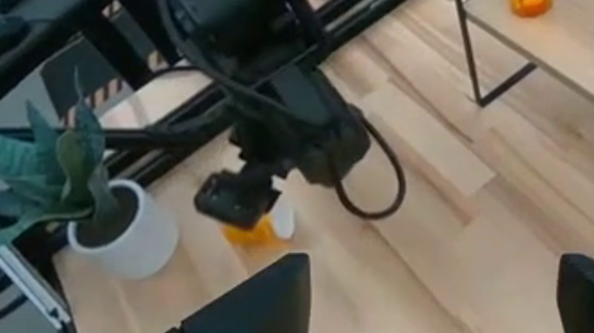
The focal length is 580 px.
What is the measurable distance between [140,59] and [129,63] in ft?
0.10

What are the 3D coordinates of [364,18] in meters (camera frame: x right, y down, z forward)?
(0.096, -0.204, 0.800)

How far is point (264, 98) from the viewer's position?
407 mm

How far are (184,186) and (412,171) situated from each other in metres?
0.30

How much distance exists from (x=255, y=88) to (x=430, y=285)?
0.27 meters

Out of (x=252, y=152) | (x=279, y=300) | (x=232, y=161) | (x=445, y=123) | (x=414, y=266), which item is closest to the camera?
(x=279, y=300)

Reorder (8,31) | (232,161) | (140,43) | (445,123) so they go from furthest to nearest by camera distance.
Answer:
(140,43), (8,31), (232,161), (445,123)

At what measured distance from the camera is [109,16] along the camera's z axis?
1651 mm

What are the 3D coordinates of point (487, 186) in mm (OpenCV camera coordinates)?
(202, 21, 590)

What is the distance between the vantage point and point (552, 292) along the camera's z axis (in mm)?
502

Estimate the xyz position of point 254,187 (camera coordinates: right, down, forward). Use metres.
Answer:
(-0.034, 0.018, 0.499)

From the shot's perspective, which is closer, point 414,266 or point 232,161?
point 414,266

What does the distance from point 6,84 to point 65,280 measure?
0.42m

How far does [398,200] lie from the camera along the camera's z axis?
2.031 feet

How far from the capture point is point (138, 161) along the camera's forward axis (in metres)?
0.78

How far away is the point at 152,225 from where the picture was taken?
677mm

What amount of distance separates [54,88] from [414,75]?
85.83 inches

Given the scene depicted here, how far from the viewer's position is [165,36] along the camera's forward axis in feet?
3.87

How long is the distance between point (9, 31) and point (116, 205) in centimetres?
49.3

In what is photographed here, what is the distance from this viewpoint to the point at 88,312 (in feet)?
2.31

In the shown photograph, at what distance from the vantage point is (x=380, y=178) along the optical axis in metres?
0.65

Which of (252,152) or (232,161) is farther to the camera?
(232,161)

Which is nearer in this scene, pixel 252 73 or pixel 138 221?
pixel 252 73
